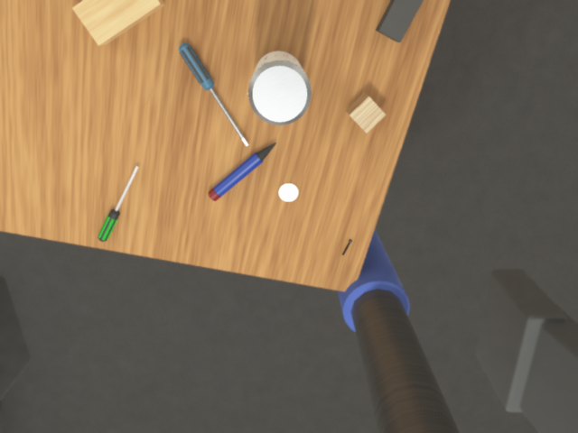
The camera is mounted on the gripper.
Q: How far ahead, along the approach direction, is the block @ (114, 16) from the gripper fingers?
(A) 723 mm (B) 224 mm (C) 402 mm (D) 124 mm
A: C
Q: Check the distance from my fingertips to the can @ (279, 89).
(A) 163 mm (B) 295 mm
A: B
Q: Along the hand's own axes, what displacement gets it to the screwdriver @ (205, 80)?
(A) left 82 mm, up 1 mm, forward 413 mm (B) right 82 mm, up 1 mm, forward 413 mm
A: A
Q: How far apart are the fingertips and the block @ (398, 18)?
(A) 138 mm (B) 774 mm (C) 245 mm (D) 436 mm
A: D
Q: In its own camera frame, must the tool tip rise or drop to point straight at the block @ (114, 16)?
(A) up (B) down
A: A
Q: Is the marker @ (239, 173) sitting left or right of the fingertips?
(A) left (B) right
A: A
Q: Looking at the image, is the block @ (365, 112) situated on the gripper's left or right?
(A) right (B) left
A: A
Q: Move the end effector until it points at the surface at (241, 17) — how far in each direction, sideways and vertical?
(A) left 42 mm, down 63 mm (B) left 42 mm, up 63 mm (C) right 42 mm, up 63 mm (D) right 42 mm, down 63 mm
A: B
